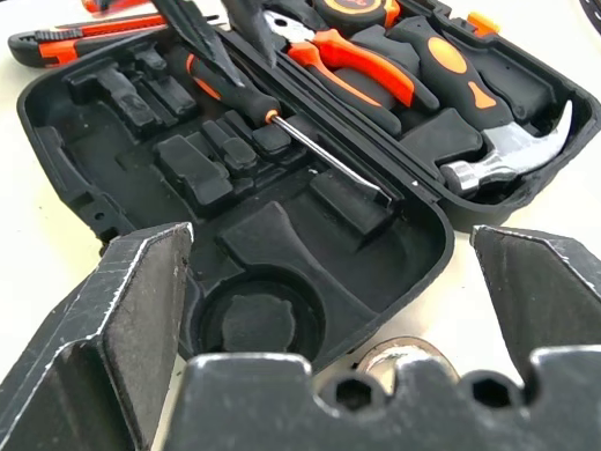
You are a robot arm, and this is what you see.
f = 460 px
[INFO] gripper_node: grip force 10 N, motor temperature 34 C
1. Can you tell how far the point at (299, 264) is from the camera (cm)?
21.3 cm.
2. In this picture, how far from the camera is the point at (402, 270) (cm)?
Estimated at 22.6 cm.
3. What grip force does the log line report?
The log line reports a grip force of 10 N.
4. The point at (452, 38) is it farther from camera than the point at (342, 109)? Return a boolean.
True
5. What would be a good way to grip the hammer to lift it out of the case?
By its black-and-orange handle.
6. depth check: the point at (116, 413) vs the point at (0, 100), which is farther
The point at (0, 100) sits farther back.
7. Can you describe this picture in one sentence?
A wrist or gripper camera looks down at an open black tool case on a pale surface, with a screwdriver lying across its mostly empty half and a hammer and other black-and-orange tools in the other half.
